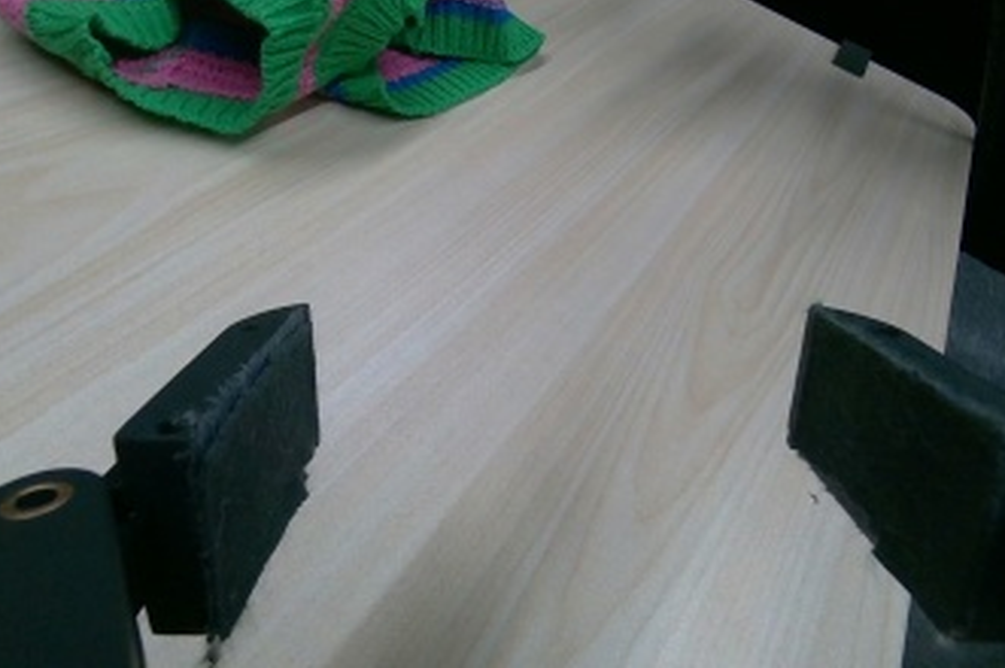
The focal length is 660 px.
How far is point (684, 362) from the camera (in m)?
0.204
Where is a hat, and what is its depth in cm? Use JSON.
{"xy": [265, 10], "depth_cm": 19.3}
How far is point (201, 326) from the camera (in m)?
0.169
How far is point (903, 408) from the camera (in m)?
0.076
